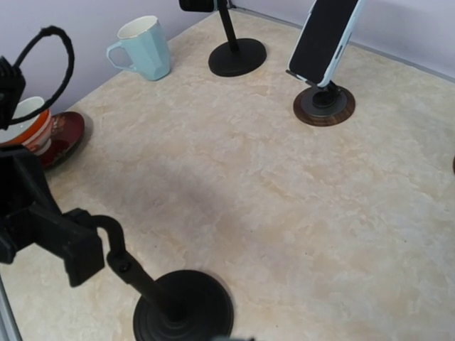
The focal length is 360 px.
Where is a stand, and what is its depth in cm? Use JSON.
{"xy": [325, 106], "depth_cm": 52.1}
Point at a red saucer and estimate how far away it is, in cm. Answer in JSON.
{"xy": [68, 126], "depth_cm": 67.5}
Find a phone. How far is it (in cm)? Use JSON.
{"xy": [325, 33], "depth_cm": 45.5}
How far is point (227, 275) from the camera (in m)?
0.401
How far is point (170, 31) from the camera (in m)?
0.862
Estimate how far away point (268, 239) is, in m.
0.418
